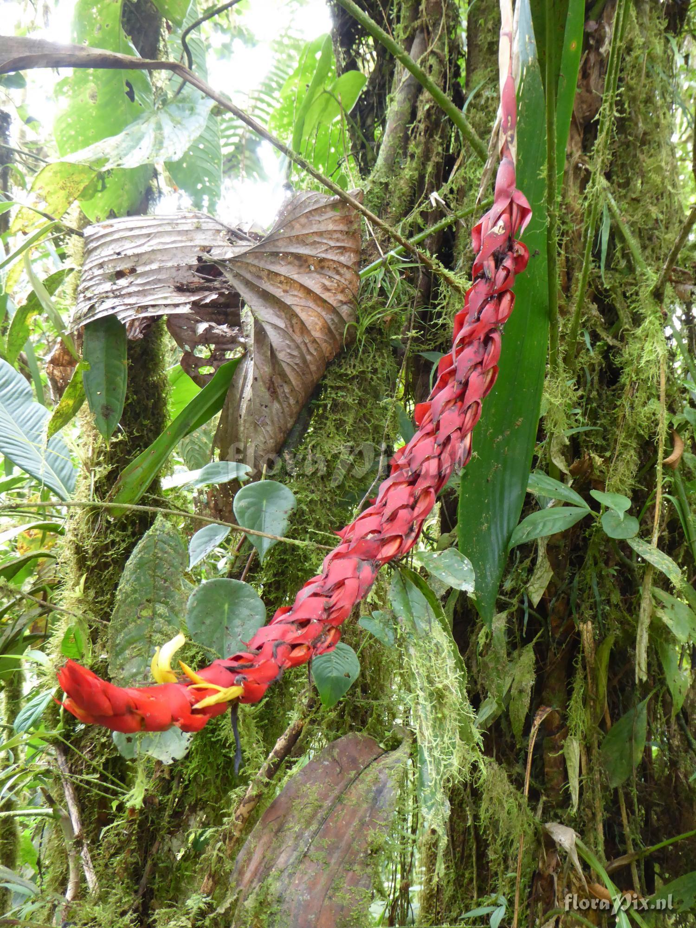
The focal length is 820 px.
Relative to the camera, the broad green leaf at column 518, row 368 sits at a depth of 0.70 m.
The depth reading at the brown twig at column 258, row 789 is 0.68 m.
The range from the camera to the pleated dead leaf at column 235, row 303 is 0.88 m.
